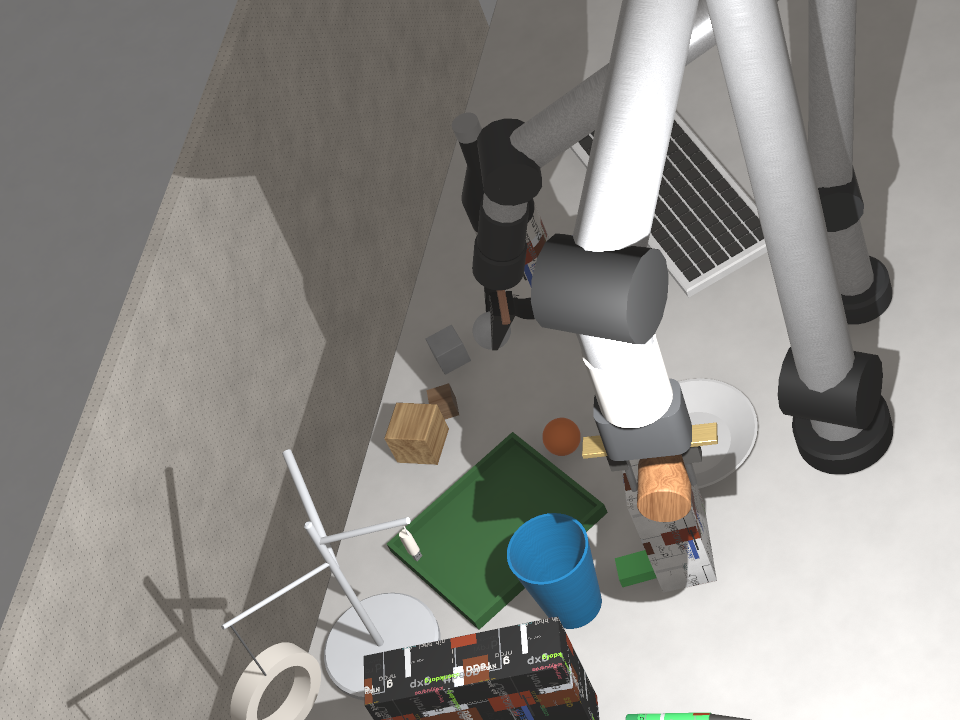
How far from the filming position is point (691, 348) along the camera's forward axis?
2.673 m

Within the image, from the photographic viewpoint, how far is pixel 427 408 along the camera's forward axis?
2.663 m

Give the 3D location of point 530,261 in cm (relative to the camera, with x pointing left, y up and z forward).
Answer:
(-5.8, 11.3, 269.2)

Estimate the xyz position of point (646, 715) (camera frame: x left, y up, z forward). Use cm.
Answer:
(-16.8, -35.9, 237.9)

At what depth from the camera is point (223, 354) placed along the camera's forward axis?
2989 millimetres

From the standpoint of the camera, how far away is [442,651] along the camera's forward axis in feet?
7.618

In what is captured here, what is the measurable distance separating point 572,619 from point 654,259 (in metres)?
0.671

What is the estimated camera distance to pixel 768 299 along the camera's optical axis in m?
2.684

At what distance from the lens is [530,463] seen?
2634 millimetres

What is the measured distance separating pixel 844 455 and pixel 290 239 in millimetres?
979

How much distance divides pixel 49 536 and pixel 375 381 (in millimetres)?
926

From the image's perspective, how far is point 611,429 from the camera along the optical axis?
202.5 cm

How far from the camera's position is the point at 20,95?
441.4 centimetres

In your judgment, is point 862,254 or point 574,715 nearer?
point 574,715

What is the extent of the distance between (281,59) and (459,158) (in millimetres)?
336

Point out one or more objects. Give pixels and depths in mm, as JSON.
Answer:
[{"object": "cube", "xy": [444, 400], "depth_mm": 2693}]

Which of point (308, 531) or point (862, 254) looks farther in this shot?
point (862, 254)

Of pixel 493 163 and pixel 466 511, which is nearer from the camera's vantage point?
pixel 493 163
